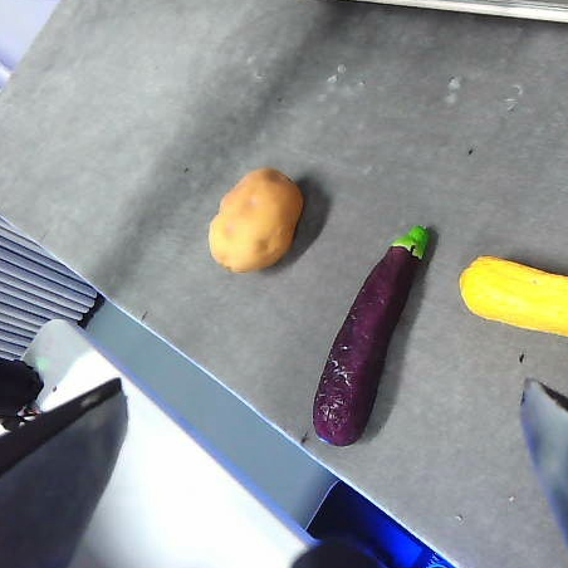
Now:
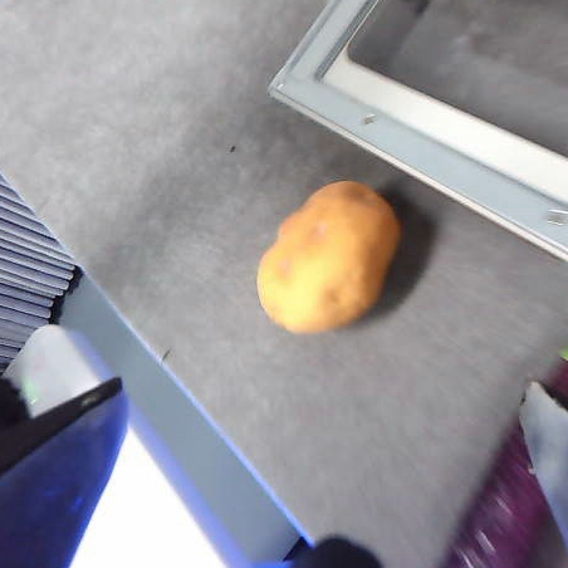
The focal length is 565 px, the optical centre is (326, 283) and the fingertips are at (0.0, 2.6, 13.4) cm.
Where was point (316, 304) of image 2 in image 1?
[252, 251]
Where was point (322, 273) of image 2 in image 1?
[255, 229]
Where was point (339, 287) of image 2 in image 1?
[268, 238]
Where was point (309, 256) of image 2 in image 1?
[245, 219]
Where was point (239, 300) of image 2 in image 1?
[195, 268]
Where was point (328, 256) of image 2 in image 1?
[259, 218]
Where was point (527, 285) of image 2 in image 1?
[376, 216]
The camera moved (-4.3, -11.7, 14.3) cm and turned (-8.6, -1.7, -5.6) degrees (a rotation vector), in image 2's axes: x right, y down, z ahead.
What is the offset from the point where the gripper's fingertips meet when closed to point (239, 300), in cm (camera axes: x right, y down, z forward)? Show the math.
In image 1: (195, 268)
Lens distortion: small
Without the rotation = (195, 268) rotated by (8.6, 1.7, 5.6) degrees = (217, 171)
Parallax in y = 171 - 300 = -129 px
Pixels from centre = 171 - 283 = -112 px
Depth = (focal length * move down - pixels from centre * move ahead) / parallax = (565 * (-11.7) - (-112) * 14.3) / (-129) = (-6610.5 - (-1601.6)) / (-129) = -5008.9 / (-129) = 38.8 cm
Right of the camera = (x - centre x) * depth / focal length = (239 - 326) * 38.8 / 565 = -6.0 cm
Down from the camera = (y - centre y) * depth / focal length = (300 - 283) * 38.8 / 565 = 1.2 cm
Offset = (right, down, depth) - fingertips = (-6.0, 1.2, 38.8) - (0.0, 2.6, 13.4) = (-6.0, -1.4, 25.4) cm
If I closed now, would that point be between the fingertips? no
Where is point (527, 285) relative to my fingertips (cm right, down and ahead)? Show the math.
In image 1: (376, 216)
Lens distortion: small
Without the rotation = (376, 216) rotated by (8.6, 1.7, 5.6) degrees = (405, 134)
Parallax in y = 134 - 285 = -151 px
Pixels from centre = 134 - 283 = -149 px
Depth = (focal length * move down - pixels from centre * move ahead) / parallax = (565 * (-11.7) - (-149) * 14.3) / (-151) = (-6610.5 - (-2130.7)) / (-151) = -4479.8 / (-151) = 29.7 cm
Right of the camera = (x - centre x) * depth / focal length = (527 - 326) * 29.7 / 565 = 10.6 cm
Down from the camera = (y - centre y) * depth / focal length = (285 - 283) * 29.7 / 565 = 0.1 cm
Offset = (right, down, depth) - fingertips = (10.6, 0.1, 29.7) - (0.0, 2.6, 13.4) = (10.6, -2.5, 16.3) cm
If I closed now, would that point be between the fingertips? no
